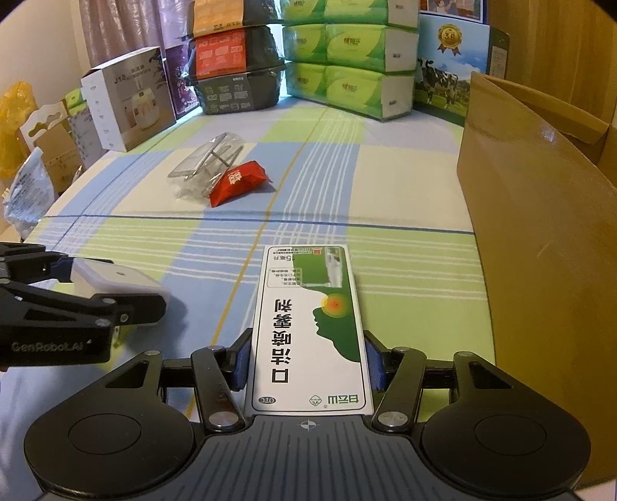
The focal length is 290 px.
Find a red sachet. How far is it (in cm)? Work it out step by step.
Position in the image: (247, 176)
Edge pixels: (209, 193), (263, 169)
Span in pixels = √((263 − 209)² + (193 − 169)²) = 59 px
Actual span ≈ 6.2 cm
Depth = focal length × actual span / span in pixels = 290 × 6.2 / 59 = 30.5 cm
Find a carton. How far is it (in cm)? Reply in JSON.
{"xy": [125, 93], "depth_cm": 37.5}
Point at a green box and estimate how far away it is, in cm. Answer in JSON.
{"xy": [378, 47], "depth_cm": 33.2}
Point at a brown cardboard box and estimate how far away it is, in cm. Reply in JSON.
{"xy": [543, 207], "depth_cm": 10.8}
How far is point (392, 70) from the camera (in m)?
0.361
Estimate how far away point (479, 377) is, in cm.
7.3
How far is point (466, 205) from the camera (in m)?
0.262
